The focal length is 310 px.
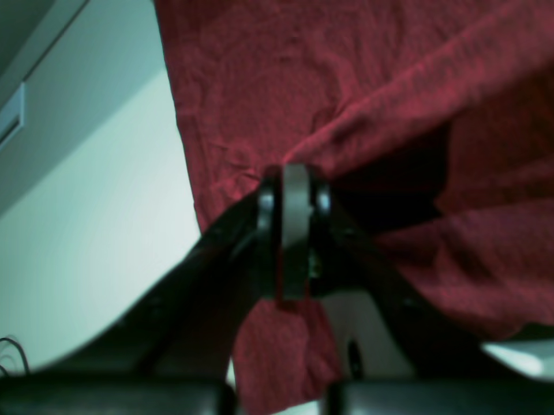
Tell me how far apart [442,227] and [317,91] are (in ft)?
0.340

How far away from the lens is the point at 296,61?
7.65 inches

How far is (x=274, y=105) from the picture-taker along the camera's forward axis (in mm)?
199

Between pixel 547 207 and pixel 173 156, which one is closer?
pixel 547 207

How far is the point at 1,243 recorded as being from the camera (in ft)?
1.372

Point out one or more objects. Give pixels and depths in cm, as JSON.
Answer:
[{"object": "T-shirt", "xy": [435, 86], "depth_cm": 13.5}]

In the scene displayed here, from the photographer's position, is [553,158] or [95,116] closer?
[553,158]

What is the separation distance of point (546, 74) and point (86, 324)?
35.4 cm

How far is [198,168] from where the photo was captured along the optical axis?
0.745 feet

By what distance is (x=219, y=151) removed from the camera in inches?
8.61

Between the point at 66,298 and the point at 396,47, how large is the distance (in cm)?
34.6

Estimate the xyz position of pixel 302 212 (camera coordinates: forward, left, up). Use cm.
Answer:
(9.5, -0.8, -0.2)

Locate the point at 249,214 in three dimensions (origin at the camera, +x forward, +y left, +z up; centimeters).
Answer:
(9.8, 0.8, -0.2)

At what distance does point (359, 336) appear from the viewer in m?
0.073

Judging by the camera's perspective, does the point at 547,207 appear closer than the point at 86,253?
Yes

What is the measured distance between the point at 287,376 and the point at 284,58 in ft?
0.617

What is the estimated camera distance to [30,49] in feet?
1.455

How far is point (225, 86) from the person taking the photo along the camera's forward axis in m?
0.225
